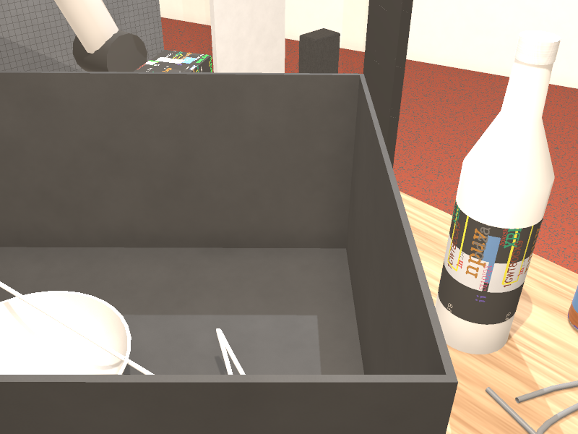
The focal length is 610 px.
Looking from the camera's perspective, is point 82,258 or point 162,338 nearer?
point 162,338

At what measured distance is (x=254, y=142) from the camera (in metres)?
0.654

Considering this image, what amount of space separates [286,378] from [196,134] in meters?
0.410

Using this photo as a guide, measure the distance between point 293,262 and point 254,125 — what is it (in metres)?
0.169

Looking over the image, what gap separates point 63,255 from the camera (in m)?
0.716

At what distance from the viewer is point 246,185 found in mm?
684

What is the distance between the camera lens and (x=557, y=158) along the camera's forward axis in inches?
105.83

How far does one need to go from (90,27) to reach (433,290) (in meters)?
0.505

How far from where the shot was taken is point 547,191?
1.654ft

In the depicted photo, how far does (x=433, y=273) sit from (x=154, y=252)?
1.074 ft

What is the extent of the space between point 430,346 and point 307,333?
0.305m

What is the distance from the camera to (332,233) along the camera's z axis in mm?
721

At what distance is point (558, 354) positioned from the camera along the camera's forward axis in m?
0.599

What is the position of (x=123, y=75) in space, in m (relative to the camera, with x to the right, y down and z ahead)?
(-0.166, -0.142, 0.611)

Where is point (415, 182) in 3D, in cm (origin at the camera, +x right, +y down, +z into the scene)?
(52.0, -14.1, 249.7)

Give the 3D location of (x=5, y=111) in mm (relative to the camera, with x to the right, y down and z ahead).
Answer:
(-294, -110, 632)

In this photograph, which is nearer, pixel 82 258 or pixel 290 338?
pixel 290 338

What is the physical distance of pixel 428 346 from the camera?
32.3cm

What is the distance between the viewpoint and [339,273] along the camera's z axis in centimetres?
69.4

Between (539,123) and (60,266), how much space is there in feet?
1.725

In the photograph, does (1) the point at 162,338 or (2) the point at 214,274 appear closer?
(1) the point at 162,338
